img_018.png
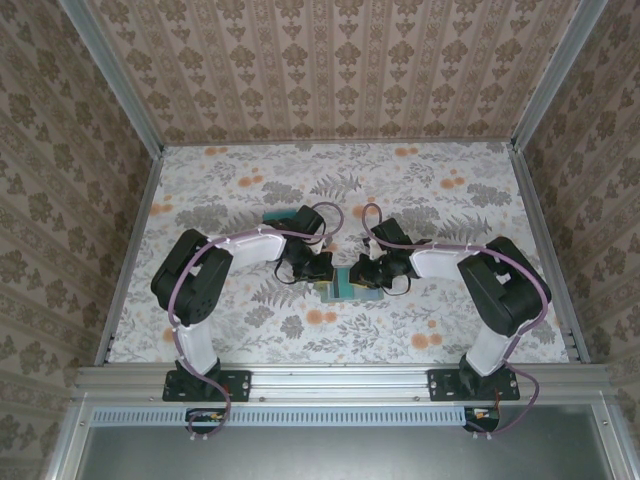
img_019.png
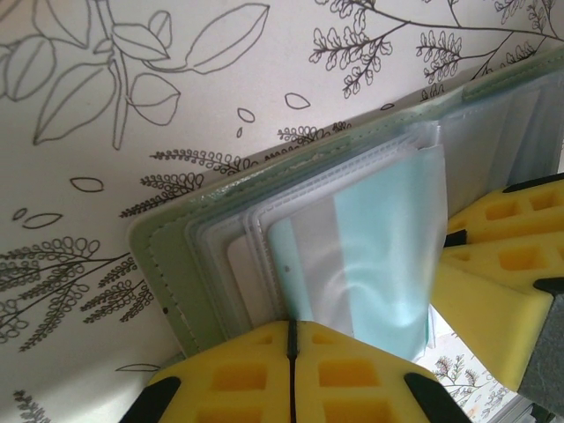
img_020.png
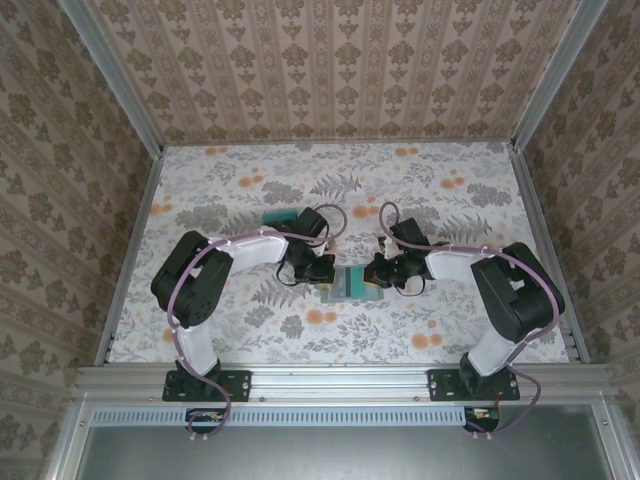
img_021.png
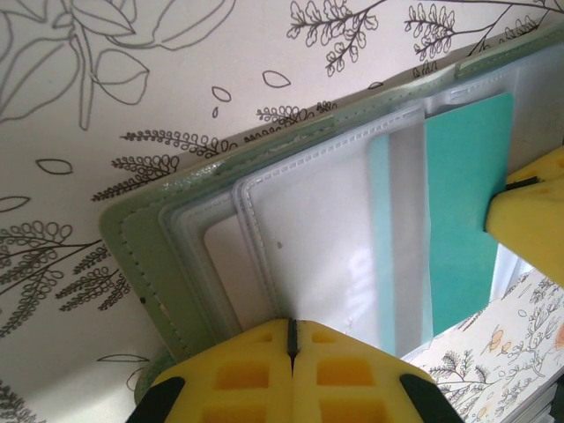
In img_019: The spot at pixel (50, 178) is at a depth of 2.4 inches.
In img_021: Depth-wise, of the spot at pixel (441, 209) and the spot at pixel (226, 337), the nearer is the spot at pixel (226, 337).
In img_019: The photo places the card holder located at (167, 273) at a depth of 3.0 inches.
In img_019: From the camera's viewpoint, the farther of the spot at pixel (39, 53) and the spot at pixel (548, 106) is the spot at pixel (548, 106).
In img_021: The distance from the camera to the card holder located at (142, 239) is 2.8 inches.
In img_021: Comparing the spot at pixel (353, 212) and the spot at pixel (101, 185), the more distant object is the spot at pixel (353, 212).
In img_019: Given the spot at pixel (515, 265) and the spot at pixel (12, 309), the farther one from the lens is the spot at pixel (515, 265).
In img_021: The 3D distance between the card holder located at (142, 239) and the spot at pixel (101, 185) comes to 0.5 inches.
